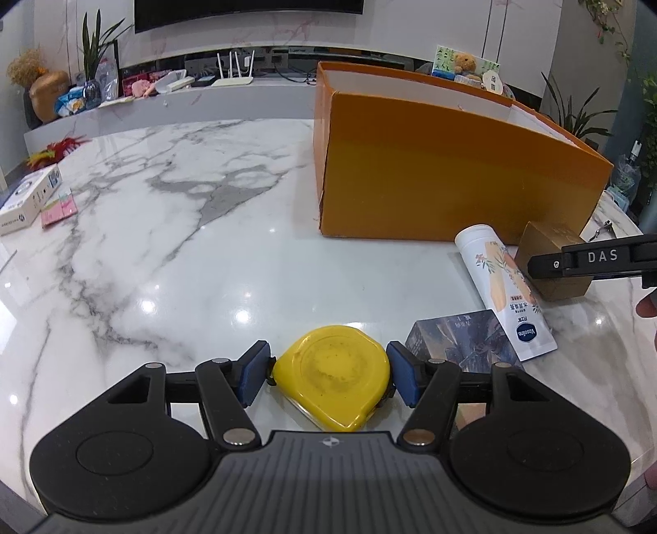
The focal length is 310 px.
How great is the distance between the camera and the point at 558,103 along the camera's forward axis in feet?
3.506

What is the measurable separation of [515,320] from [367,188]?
0.119m

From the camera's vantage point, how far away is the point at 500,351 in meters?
0.127

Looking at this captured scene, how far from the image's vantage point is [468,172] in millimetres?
177

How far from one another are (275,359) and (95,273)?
0.494 feet

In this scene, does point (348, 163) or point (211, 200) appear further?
point (211, 200)

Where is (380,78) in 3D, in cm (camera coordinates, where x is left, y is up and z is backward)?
(-5.5, 21.3, -28.1)

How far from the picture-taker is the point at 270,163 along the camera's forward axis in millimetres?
294

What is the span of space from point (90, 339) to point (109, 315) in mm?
20

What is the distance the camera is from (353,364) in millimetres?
123

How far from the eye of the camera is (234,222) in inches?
8.60

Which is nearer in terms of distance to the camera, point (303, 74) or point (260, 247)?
point (260, 247)

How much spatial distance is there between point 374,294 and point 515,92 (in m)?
1.608

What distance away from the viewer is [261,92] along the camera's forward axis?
1.044 m

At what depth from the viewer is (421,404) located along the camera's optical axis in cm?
7.3

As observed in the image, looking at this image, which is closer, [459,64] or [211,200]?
[211,200]

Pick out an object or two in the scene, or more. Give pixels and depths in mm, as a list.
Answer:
- yellow tape measure (332, 384): 116 mm

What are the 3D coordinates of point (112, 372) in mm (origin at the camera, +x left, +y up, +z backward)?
(113, -50, -124)
